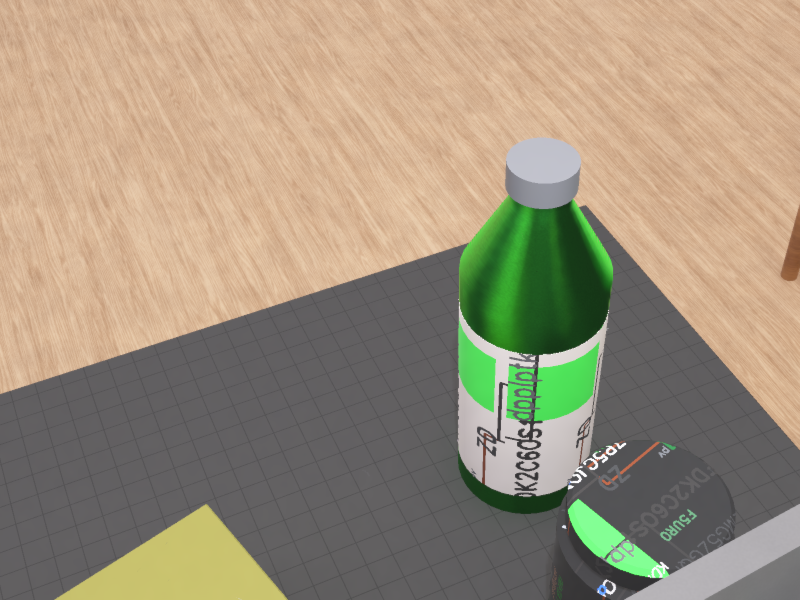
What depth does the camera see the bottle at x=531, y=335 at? ~49.4 cm.
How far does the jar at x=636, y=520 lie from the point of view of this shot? ~45.4 cm.
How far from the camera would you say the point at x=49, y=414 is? ~64.1 cm.
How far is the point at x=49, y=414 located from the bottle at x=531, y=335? ~29.2 cm.
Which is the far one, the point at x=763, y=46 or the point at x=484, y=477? The point at x=763, y=46.
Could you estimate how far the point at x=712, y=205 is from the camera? ~214.7 cm.
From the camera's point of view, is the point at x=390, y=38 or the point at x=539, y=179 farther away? The point at x=390, y=38.
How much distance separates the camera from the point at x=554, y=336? ~49.5 cm.
